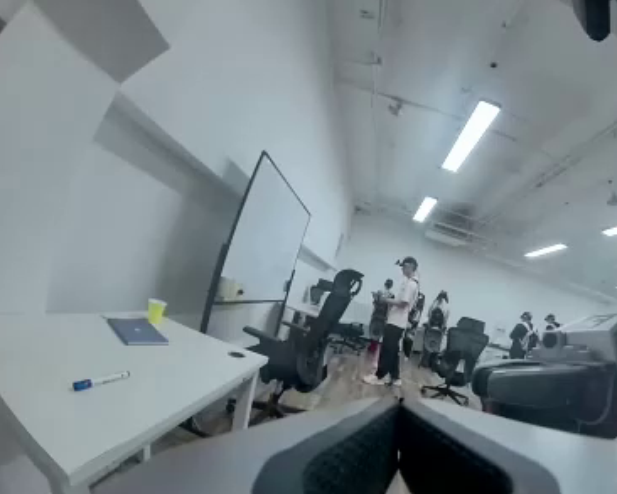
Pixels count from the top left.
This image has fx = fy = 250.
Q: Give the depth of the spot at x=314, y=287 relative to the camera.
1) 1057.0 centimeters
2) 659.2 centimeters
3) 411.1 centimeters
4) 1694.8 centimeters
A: 3
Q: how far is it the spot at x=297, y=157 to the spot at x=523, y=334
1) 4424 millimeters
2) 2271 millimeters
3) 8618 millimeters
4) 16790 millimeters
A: 1
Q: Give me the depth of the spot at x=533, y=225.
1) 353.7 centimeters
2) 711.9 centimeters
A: 1
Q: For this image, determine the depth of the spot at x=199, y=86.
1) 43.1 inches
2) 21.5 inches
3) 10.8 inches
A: 1
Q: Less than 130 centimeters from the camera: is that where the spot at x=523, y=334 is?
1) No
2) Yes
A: 1
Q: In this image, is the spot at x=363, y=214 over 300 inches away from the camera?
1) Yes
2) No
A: 2
